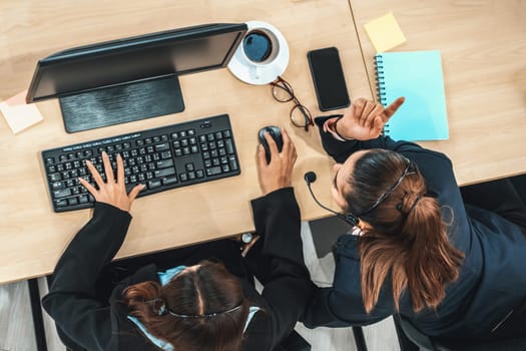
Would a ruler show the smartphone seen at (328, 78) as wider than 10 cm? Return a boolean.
False
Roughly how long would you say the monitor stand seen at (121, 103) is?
27 cm
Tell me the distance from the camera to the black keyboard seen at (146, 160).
174 cm
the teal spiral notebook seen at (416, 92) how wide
15 cm
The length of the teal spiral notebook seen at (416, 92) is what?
22 cm
